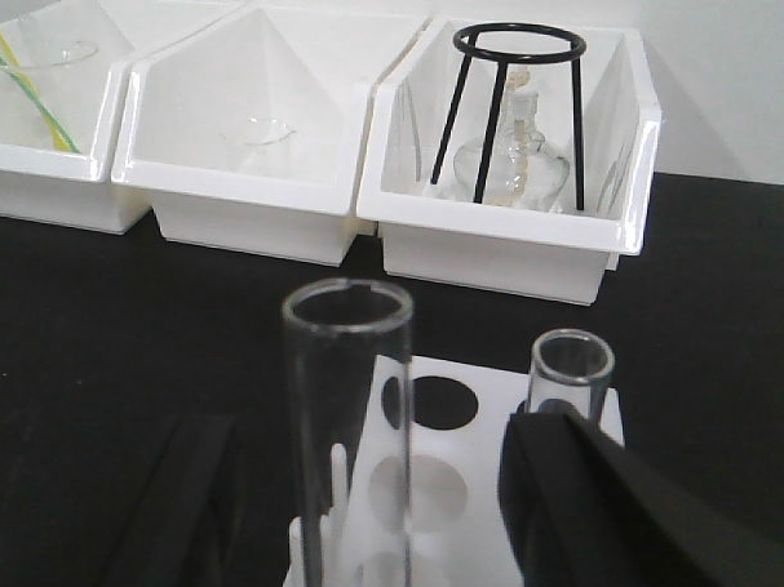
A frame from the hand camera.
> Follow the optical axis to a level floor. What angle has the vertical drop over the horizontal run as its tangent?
36°
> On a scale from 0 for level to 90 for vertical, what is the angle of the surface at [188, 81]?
83°
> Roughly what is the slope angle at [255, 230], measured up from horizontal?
80°
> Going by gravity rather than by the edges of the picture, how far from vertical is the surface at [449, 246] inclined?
13°
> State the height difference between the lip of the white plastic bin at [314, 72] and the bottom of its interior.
10.7 centimetres
